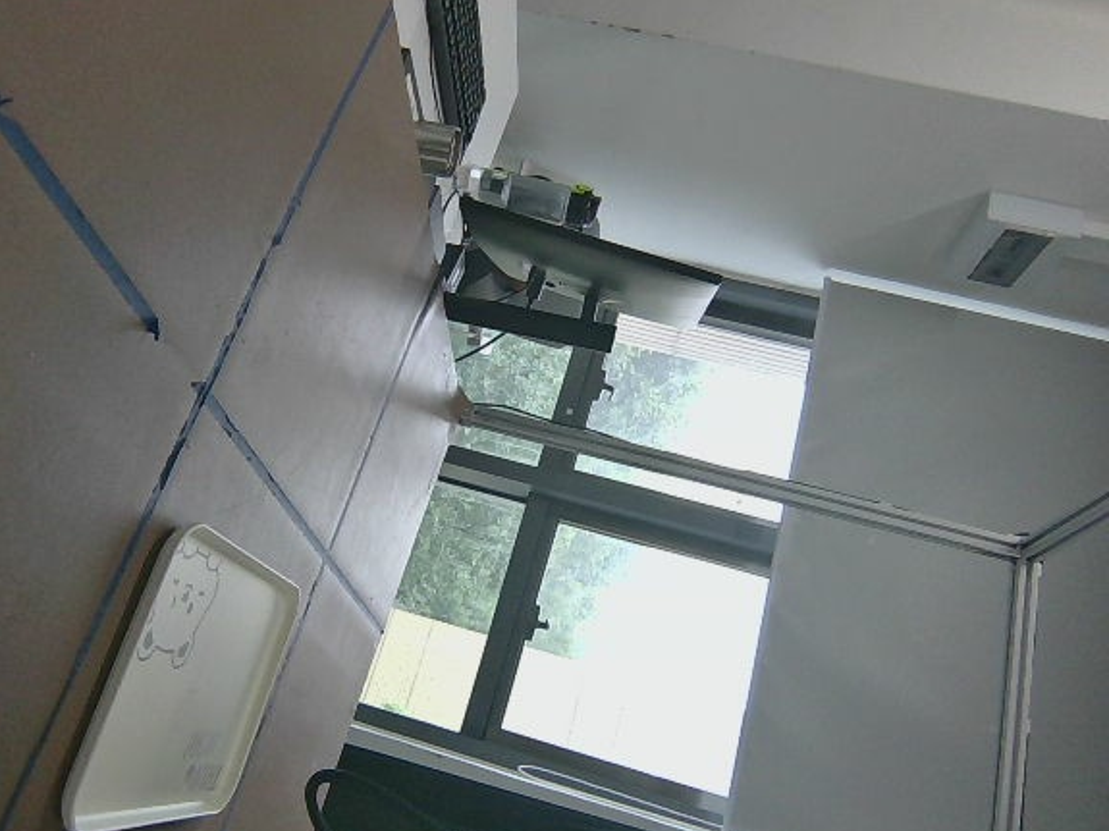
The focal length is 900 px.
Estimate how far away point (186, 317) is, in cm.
58.4
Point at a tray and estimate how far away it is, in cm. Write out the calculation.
Location: (189, 685)
Edge pixels: (134, 826), (244, 554)
Size in pixels = √((244 - 134)² + (826 - 554)²) = 293 px
Actual size ≈ 22.4 cm
Depth = focal length × actual size / size in pixels = 900 × 22.4 / 293 = 68.8 cm
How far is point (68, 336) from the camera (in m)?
0.474
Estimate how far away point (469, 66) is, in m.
1.344
